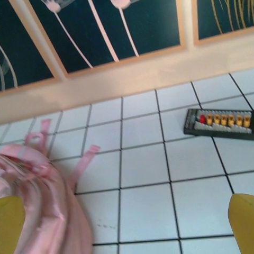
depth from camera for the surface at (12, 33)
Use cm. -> 50.3 centimetres
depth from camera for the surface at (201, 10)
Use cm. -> 46.4 centimetres
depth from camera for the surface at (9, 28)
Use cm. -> 49.5 centimetres
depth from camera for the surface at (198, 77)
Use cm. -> 57.9 centimetres
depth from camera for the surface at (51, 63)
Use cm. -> 55.9 centimetres
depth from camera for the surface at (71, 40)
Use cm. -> 51.4 centimetres
